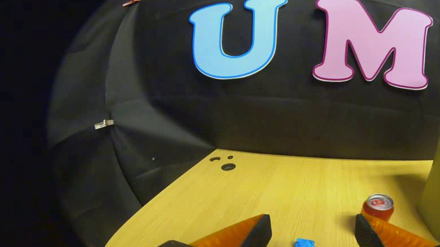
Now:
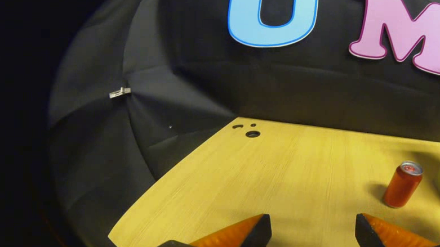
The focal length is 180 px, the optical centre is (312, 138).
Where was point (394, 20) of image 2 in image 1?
[359, 35]
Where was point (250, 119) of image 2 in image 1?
[228, 151]
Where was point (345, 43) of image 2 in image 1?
[308, 67]
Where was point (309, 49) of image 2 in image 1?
[273, 77]
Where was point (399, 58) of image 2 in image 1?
[368, 77]
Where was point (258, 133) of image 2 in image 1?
[234, 165]
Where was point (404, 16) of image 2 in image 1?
[369, 28]
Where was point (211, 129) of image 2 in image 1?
[190, 162]
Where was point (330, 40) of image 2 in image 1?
[294, 65]
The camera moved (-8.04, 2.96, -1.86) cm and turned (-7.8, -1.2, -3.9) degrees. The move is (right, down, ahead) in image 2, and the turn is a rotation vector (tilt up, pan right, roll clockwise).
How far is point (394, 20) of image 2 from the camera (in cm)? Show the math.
Same point in image 1: (359, 35)
Lens distortion: too large to triangulate
Depth by eye ≈ 38.8 cm
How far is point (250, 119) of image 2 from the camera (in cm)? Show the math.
Same point in image 1: (228, 151)
Lens distortion: too large to triangulate
Depth by eye ≈ 73.1 cm
